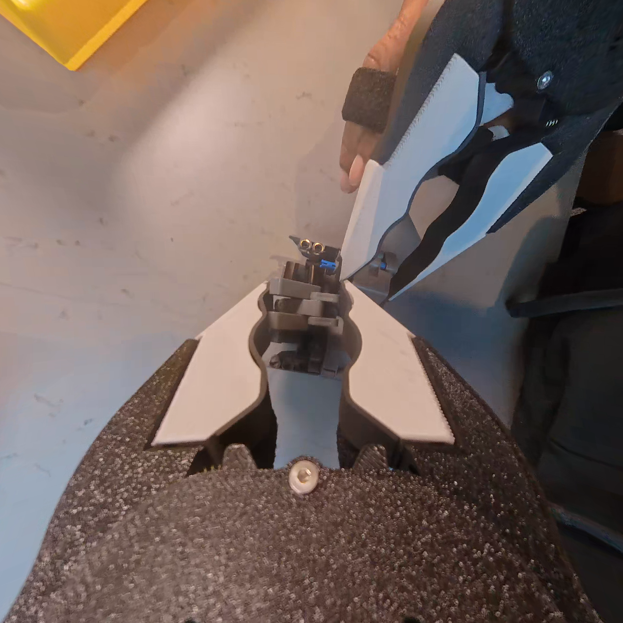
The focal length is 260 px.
depth of the spot at column 293, row 298
In centimeters, please. No need to be exact. Its depth is about 13 cm.
How far does the spot at column 281, row 173 sit from the spot at column 607, row 15 in centimeters? No need to be exact. roughly 16 cm
what depth is the spot at column 281, row 173 at
In centimeters, please. No need to be exact. I'd estimate 19 cm.
Determine whether the spot at column 328, row 405 is positioned farther from the camera than the spot at column 607, row 15. Reply YES or NO. YES
